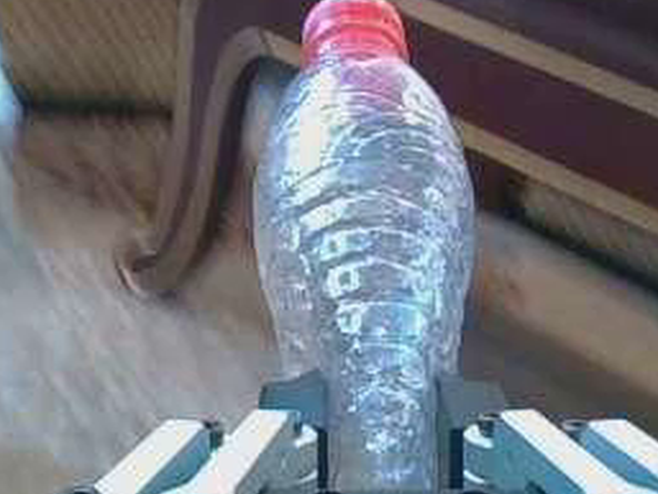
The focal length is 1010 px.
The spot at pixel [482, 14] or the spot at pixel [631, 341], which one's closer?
the spot at pixel [482, 14]

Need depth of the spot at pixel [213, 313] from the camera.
3.8 feet

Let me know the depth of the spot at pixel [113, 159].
5.1 feet

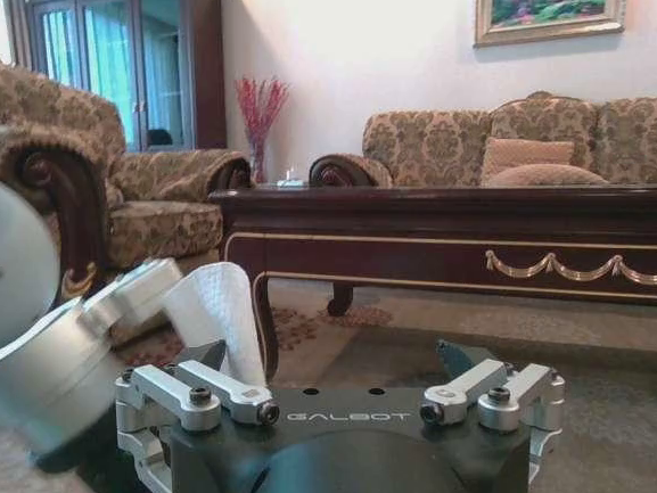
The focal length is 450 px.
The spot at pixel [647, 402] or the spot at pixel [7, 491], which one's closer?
the spot at pixel [7, 491]

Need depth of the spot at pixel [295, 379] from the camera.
3.9 feet

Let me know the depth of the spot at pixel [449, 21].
9.3 feet

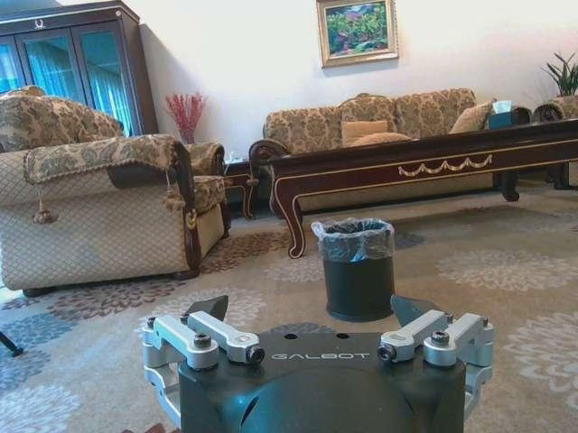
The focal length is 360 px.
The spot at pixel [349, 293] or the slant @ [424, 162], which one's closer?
the spot at pixel [349, 293]

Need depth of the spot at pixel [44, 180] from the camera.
4.7 feet

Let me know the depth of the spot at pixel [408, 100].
11.3 feet

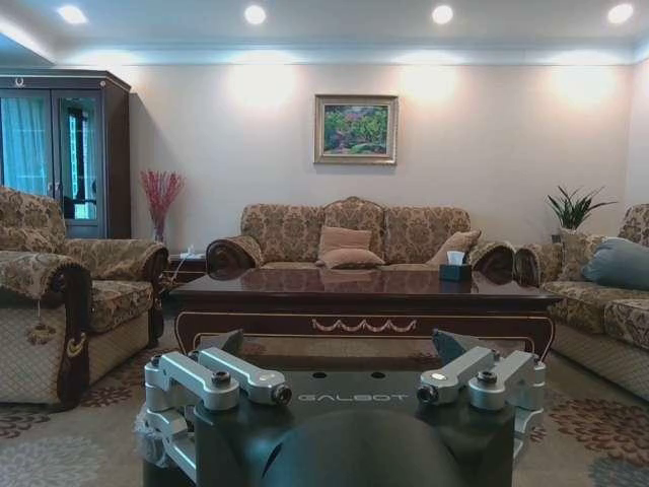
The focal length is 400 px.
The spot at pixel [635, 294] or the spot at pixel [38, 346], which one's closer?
the spot at pixel [38, 346]

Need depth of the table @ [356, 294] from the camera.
5.6 feet

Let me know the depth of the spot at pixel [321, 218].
11.8 feet

